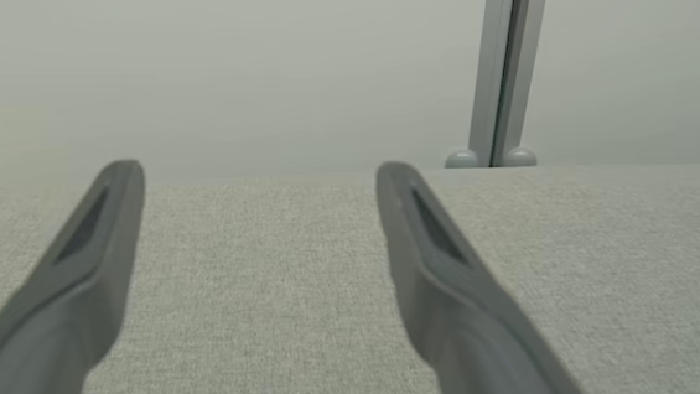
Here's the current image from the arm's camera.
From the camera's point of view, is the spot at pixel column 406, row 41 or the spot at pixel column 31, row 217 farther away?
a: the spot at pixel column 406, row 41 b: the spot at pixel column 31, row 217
a
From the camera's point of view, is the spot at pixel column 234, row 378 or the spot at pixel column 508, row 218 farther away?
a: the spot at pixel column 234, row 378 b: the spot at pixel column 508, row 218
b
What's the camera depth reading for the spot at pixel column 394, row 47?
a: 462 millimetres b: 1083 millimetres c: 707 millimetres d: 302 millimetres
c
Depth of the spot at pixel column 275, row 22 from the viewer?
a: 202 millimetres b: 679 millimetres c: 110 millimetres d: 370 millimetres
b
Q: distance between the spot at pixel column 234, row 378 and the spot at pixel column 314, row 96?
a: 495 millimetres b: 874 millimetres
a
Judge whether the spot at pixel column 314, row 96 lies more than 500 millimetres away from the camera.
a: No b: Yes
b
